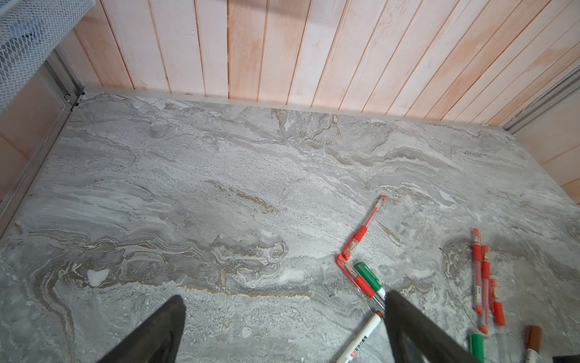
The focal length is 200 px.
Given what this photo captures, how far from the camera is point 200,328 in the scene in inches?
8.97

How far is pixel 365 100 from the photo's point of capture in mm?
528

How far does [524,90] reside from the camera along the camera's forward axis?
580mm

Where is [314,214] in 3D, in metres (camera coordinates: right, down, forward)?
(0.050, 0.042, 0.334)

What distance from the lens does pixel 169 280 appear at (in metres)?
0.24

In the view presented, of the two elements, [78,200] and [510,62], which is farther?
[510,62]

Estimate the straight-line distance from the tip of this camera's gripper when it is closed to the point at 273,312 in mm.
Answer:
182

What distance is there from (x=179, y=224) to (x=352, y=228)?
0.859 feet

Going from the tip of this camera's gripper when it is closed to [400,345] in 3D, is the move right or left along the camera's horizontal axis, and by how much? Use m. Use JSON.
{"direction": "right", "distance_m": 0.048}

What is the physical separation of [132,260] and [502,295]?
0.56m

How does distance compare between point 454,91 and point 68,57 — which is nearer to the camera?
point 68,57

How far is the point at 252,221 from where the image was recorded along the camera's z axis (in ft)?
1.00

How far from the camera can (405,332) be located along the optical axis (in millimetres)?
77

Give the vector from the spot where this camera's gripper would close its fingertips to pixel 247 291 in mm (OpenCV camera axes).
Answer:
(-45, 71, 162)

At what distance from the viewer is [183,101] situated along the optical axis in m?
0.40

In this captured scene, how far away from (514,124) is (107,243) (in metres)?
1.08

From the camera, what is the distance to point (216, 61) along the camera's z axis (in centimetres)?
40.3

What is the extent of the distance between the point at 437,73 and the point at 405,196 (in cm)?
32.7

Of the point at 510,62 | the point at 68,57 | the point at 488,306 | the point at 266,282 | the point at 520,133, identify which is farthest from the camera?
the point at 520,133

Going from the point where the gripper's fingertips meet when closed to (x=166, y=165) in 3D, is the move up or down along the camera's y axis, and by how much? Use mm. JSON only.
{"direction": "up", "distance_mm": 84}

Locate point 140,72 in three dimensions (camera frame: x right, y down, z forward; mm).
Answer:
(-280, -210, 396)

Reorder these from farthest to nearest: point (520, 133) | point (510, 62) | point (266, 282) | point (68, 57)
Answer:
point (520, 133) → point (510, 62) → point (68, 57) → point (266, 282)

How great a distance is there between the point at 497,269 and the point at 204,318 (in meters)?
0.48

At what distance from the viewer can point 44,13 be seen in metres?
0.23

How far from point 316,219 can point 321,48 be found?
12.81 inches

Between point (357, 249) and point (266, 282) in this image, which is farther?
point (357, 249)

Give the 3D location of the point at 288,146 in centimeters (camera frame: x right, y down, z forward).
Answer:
(0.9, -7.4, 39.9)
